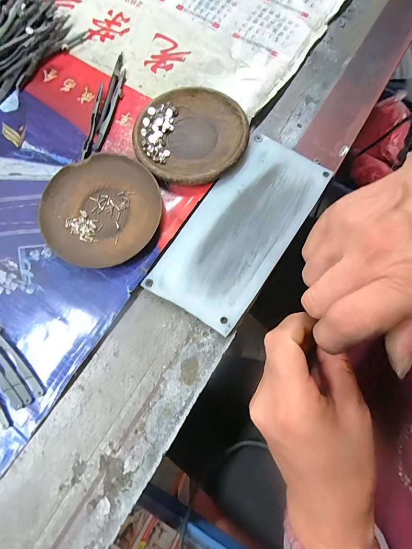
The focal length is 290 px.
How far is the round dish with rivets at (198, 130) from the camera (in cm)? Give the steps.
Endpoints: (132, 136), (248, 136)
Physical size ≈ 12.0 cm
Apparent size = 248 - 132 = 116 px
Distance from the camera = focal length × physical size / apparent size = 290 × 12.0 / 116 = 30.0 cm
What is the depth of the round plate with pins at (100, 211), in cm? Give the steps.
Endpoints: (38, 211), (162, 211)
Physical size ≈ 12.1 cm
Apparent size = 162 - 38 = 124 px
Distance from the camera = focal length × physical size / apparent size = 290 × 12.1 / 124 = 28.3 cm
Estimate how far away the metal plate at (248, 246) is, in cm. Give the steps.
Endpoints: (291, 149), (187, 310)
Physical size ≈ 18.6 cm
Apparent size = √((291 - 187)² + (310 - 149)²) = 192 px
Distance from the camera = focal length × physical size / apparent size = 290 × 18.6 / 192 = 28.1 cm
